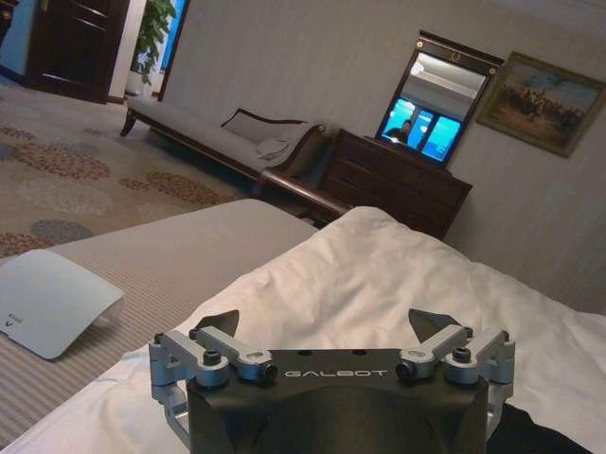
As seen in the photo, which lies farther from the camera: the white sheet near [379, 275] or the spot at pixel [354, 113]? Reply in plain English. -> In this photo, of the white sheet near [379, 275] and the spot at pixel [354, 113], the more distant one is the spot at pixel [354, 113].
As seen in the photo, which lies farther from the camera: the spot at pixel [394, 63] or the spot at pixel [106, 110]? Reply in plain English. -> In this photo, of the spot at pixel [394, 63] and the spot at pixel [106, 110], the more distant one is the spot at pixel [106, 110].
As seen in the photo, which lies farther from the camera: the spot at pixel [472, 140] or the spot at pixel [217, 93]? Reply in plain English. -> In this photo, of the spot at pixel [472, 140] and the spot at pixel [217, 93], the more distant one is the spot at pixel [217, 93].
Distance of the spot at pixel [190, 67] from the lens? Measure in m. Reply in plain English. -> From where the picture was taken, the spot at pixel [190, 67] is about 3.90 meters away.
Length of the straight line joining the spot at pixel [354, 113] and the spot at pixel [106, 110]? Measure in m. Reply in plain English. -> The spot at pixel [354, 113] and the spot at pixel [106, 110] are 2.70 meters apart.
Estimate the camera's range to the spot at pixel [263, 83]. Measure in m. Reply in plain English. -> The spot at pixel [263, 83] has a depth from the camera of 3.72 meters.
